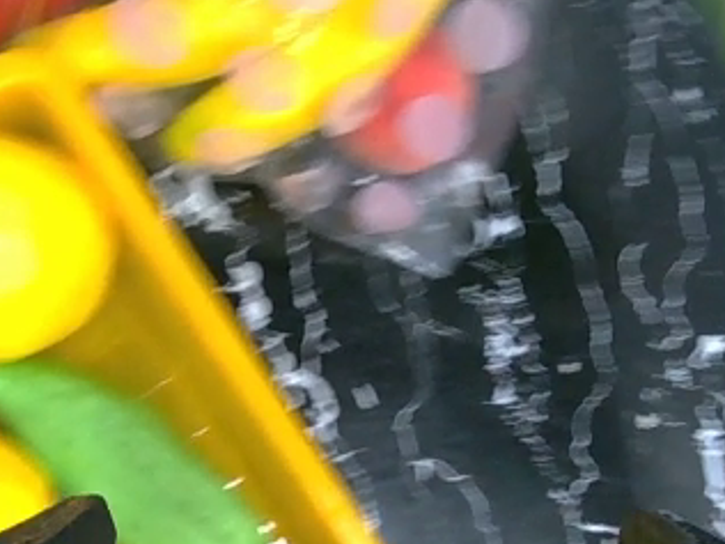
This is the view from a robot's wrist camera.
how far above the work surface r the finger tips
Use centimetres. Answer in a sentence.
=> I'd estimate 23.8 cm.
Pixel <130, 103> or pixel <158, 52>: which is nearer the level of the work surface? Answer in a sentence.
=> Pixel <130, 103> is lower.
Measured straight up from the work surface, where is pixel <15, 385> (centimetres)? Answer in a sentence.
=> It's 4.2 cm up.
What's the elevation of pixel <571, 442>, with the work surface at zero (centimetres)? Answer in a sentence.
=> It's 0.0 cm up.
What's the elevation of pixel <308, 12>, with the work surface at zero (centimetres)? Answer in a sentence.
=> Its height is 10.9 cm.
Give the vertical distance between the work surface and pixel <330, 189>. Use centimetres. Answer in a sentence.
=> Its height is 4.5 cm.
